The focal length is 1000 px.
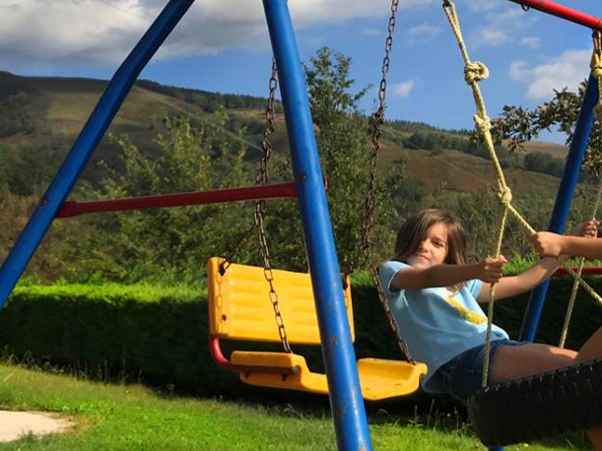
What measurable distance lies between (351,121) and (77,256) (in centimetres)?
843

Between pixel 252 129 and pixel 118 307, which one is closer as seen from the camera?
pixel 118 307

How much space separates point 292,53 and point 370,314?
7.09 metres

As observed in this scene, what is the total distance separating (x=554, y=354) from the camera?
306cm

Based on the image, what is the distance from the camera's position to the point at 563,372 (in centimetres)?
268

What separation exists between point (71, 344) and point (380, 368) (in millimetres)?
8758

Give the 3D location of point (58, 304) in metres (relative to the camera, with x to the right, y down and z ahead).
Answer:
(-3.08, 1.00, 12.62)

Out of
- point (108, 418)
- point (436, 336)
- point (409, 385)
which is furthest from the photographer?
point (108, 418)

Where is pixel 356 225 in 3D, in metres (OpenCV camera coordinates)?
(1.18, 0.00, 21.77)

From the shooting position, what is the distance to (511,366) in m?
3.13

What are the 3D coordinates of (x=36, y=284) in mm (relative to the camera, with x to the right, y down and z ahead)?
(-3822, 846, 14362)

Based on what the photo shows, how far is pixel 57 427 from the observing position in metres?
6.96

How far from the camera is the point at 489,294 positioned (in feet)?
11.2

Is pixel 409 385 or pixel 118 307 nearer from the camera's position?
pixel 409 385

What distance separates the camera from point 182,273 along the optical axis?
72.8 feet

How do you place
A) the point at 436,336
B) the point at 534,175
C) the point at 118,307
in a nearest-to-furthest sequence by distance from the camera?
the point at 436,336 → the point at 118,307 → the point at 534,175

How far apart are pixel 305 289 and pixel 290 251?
16.6 meters

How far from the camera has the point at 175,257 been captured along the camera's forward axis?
76.3 feet

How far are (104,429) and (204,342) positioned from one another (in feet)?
13.4

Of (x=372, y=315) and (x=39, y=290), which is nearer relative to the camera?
(x=372, y=315)

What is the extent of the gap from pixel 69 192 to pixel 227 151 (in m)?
22.0

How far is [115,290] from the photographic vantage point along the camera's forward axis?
12.0 metres

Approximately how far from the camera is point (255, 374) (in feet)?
12.9
